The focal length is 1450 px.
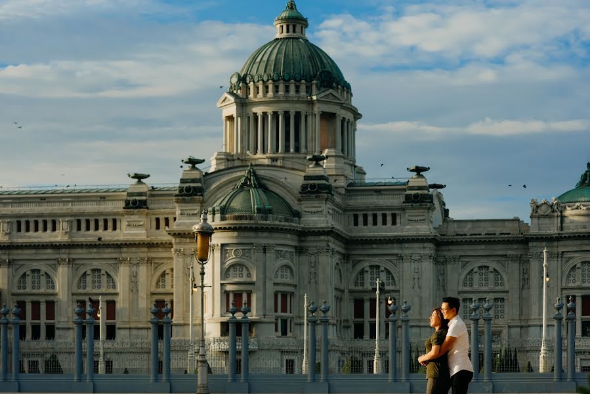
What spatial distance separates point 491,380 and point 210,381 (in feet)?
47.1

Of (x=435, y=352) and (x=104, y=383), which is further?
(x=104, y=383)

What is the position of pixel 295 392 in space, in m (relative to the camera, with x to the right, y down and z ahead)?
(0.00, 9.88, 73.56)

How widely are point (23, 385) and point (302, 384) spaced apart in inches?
575

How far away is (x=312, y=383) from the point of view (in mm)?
73438

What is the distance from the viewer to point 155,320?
75062mm

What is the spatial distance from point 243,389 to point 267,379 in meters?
3.51

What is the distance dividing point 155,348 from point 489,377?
56.4ft

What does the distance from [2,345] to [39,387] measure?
3417 millimetres

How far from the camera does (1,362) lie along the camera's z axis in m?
78.1

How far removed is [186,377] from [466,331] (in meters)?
40.0

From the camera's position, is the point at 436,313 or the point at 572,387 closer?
the point at 436,313

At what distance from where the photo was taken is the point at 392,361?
238ft

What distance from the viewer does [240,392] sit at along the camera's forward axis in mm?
72875

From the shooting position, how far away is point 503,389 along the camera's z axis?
237ft

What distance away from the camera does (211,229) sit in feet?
215

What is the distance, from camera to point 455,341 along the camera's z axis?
37406mm

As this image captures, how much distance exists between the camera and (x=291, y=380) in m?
74.6

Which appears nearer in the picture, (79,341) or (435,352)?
(435,352)

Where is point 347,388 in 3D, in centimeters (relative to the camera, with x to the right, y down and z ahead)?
(264, 963, 7319)

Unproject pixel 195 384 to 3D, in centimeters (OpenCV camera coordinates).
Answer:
(-506, 958, 7431)
